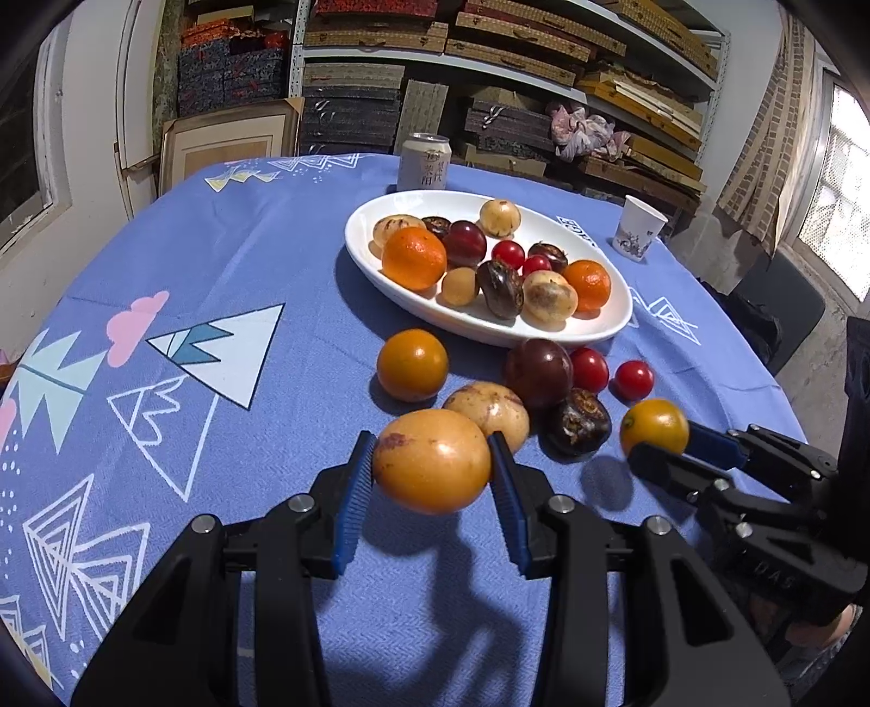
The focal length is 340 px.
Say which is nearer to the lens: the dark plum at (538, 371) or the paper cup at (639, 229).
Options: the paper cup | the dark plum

the dark plum

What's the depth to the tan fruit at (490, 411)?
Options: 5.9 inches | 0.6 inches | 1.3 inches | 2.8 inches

5.9 inches

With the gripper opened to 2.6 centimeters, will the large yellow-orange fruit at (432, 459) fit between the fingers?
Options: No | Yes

No

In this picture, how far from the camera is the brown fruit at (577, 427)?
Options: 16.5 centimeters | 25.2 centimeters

16.5 centimeters

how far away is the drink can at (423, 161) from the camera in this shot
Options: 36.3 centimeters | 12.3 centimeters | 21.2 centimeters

36.3 centimeters

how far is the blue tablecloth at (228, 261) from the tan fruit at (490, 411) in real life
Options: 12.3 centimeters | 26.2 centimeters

26.2 centimeters

